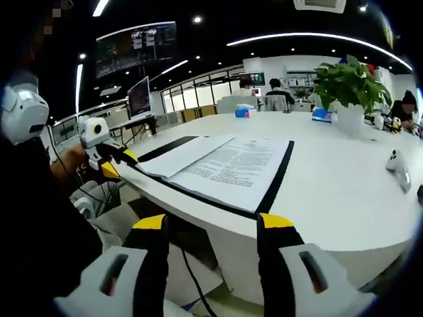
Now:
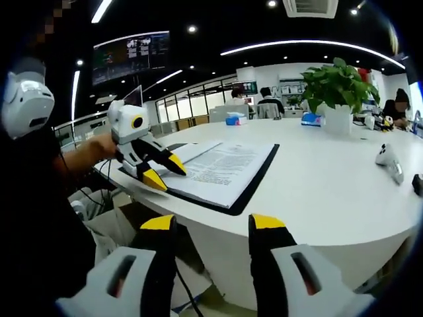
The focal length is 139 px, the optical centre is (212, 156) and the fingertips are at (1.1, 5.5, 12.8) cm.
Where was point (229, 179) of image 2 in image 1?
[250, 180]
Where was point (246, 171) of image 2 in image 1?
[265, 171]
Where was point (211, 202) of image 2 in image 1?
[235, 206]
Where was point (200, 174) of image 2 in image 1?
[218, 172]
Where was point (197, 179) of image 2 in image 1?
[216, 179]
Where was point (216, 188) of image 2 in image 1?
[238, 190]
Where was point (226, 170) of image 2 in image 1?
[245, 169]
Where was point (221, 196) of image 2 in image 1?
[245, 200]
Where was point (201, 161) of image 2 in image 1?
[217, 158]
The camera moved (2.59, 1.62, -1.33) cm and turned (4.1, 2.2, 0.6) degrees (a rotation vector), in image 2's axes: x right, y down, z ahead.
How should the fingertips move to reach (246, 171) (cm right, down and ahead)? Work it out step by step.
In image 1: (265, 171)
Lens distortion: too large to triangulate
Depth ≈ 26.0 cm
Right of the camera = (x - centre x) * depth / focal length = (246 - 212) * 26.0 / 139 = 6.4 cm
Down from the camera = (y - centre y) * depth / focal length = (171 - 156) * 26.0 / 139 = 2.8 cm
From the fingertips = (right, down, depth) - fingertips = (6.4, 2.8, 26.0) - (1.1, 5.5, 12.8) = (5.3, -2.7, 13.2) cm
Between the fingers? no
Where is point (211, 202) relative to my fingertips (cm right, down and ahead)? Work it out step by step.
In image 1: (235, 206)
Lens distortion: small
Without the rotation = (235, 206) rotated by (-4.1, -2.2, -0.6) degrees = (231, 217)
Parallax in x = 231 - 211 = 20 px
Pixels from centre = 231 - 212 = 19 px
Depth = (focal length * move right - pixels from centre * move ahead) / parallax = (139 * 2.59 - 19 * (-1.33)) / 20 = (360.01 - (-25.27)) / 20 = 385.28 / 20 = 19.3 cm
Right of the camera ≈ -0.1 cm
Down from the camera ≈ 6.6 cm
From the fingertips = (right, down, depth) - fingertips = (-0.1, 6.6, 19.3) - (1.1, 5.5, 12.8) = (-1.2, 1.1, 6.5) cm
Between the fingers? no
